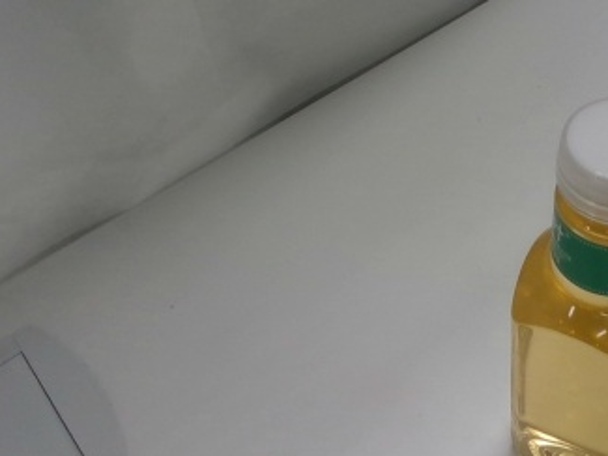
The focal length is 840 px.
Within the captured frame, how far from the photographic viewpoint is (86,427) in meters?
0.463

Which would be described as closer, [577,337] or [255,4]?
[577,337]

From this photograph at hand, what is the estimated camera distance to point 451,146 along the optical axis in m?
0.512

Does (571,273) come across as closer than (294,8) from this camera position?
Yes

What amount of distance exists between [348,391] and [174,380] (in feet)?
0.317

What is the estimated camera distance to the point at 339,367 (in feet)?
1.467

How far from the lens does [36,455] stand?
0.456 metres

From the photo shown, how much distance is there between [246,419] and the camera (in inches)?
17.49

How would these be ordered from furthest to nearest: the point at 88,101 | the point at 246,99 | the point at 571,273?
the point at 246,99 → the point at 88,101 → the point at 571,273

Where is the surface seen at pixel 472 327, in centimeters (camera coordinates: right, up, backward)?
(8.8, -5.3, -43.8)

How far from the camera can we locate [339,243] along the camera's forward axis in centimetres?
49.5

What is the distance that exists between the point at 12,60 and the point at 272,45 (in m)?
0.151

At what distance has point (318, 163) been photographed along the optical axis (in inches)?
21.04

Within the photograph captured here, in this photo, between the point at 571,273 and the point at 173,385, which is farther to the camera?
the point at 173,385

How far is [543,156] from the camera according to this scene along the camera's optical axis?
0.489m

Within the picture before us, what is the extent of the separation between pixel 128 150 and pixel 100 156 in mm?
16

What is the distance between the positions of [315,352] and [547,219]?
0.486ft

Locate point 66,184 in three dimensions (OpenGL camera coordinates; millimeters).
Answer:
(-126, 24, -475)

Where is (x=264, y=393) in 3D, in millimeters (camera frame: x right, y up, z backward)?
(-20, -86, -450)

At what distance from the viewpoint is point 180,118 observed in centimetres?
49.7

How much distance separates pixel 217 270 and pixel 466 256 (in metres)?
0.146

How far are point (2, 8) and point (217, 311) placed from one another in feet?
0.632

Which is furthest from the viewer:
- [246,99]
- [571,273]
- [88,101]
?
[246,99]
